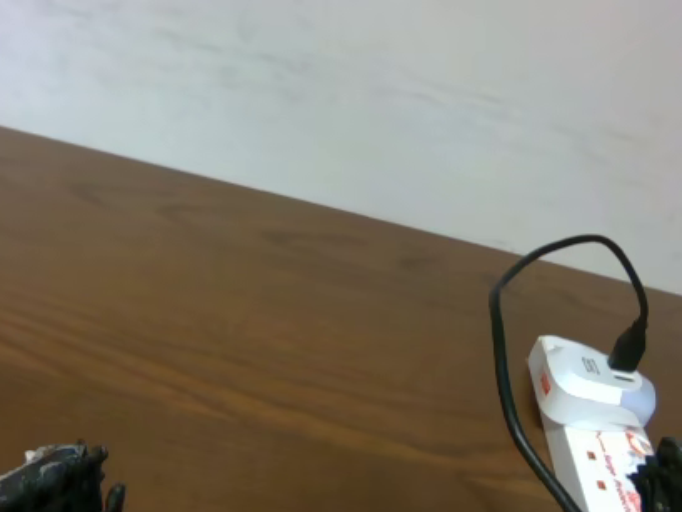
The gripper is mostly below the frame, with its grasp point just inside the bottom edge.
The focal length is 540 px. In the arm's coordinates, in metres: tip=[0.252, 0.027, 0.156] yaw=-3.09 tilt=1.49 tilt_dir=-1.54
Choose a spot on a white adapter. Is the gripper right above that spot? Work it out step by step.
White adapter: pixel (596, 399)
Where the gripper would land: below the picture
Error right in the picture ≈ 0.162 m
Error up in the picture ≈ 0.189 m
Picture right, in the arm's axes = (cos(yaw), sin(yaw)) = (cos(-3.09), sin(-3.09)) = (-0.999, -0.052)
Picture up, in the arm's axes = (-sin(yaw), cos(yaw)) = (0.052, -0.999)
Move = error right * picture right + error up * picture up = 0.162 * (-0.999, -0.052) + 0.189 * (0.052, -0.999) = (-0.152, -0.197) m
Goal = tip + move = (0.252, 0.027) + (-0.152, -0.197) = (0.100, -0.170) m
Distance to move = sqrt((-0.152)^2 + (-0.197)^2) = 0.249 m
Lined up (within 0.02 m)? 0.249 >= 0.02, so no
